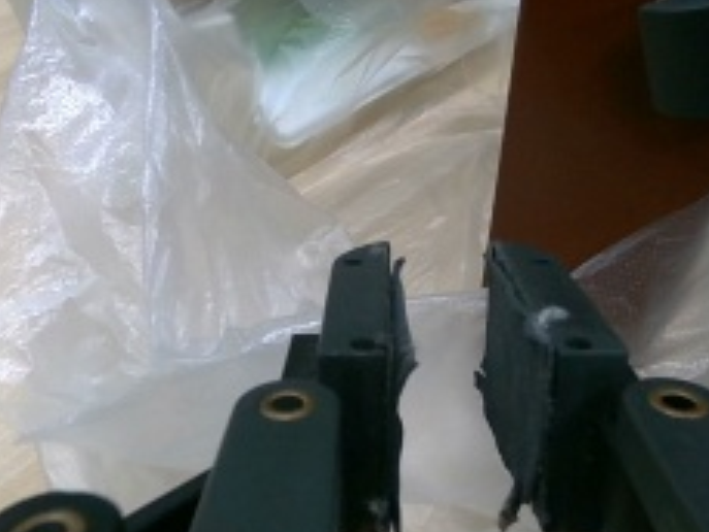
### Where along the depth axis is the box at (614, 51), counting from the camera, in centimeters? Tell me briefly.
The camera sees the box at (614, 51) at a depth of 12.7cm.

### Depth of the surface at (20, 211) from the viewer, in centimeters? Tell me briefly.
Measured from the camera, the surface at (20, 211) is 16.5cm away.

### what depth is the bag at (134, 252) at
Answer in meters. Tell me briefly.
The camera sees the bag at (134, 252) at a depth of 0.166m.

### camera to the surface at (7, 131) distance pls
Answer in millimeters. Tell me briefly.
In camera coordinates, the surface at (7, 131) has a depth of 169mm.

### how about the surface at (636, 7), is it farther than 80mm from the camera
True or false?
true

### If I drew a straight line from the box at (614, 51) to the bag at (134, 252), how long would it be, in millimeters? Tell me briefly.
The distance separating the box at (614, 51) and the bag at (134, 252) is roughly 117mm.

